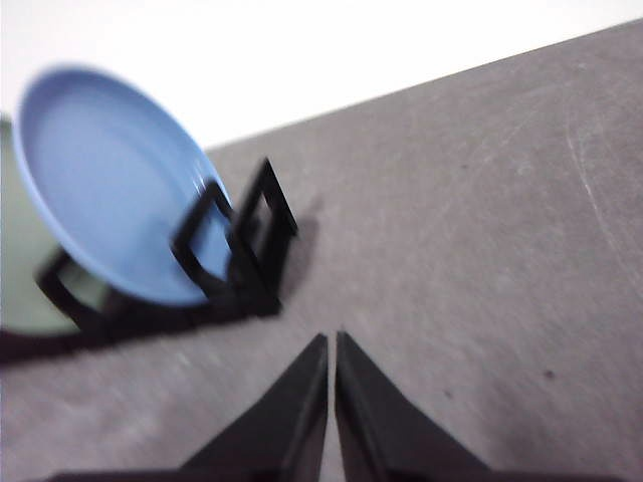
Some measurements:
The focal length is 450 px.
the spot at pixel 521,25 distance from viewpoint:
24.6 inches
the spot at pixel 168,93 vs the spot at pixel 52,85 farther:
the spot at pixel 168,93
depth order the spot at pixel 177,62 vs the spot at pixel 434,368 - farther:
the spot at pixel 177,62
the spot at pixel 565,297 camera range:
10.6 inches
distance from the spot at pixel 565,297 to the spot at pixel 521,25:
19.7 inches
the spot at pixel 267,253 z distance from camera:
14.3 inches
